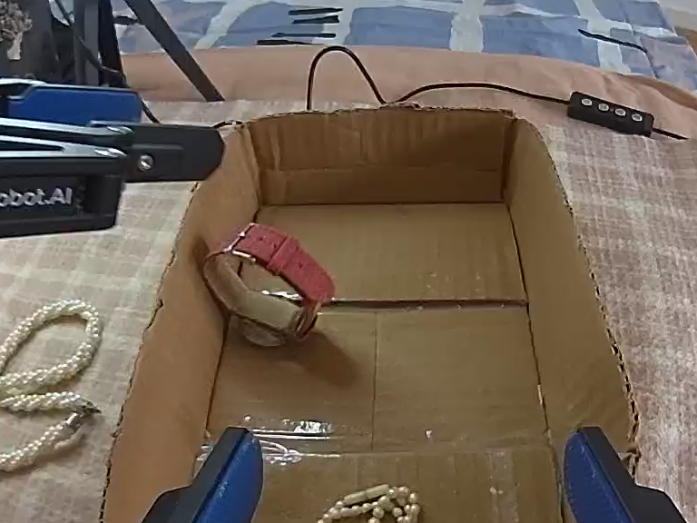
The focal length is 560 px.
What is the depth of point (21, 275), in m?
0.30
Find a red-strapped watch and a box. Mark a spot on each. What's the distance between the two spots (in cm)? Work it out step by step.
Red-strapped watch: at (280, 320), depth ≈ 25.4 cm
Box: at (447, 374), depth ≈ 25.3 cm
Gap across the image ≈ 8.1 cm
Depth gap = 25.4 − 25.3 = 0.1 cm
Straight-line distance = √(gap across the image² + depth gap²) = √(8.1² + 0.1²) = 8.1 cm
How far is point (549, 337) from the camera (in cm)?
24.8
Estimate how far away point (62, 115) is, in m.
0.17
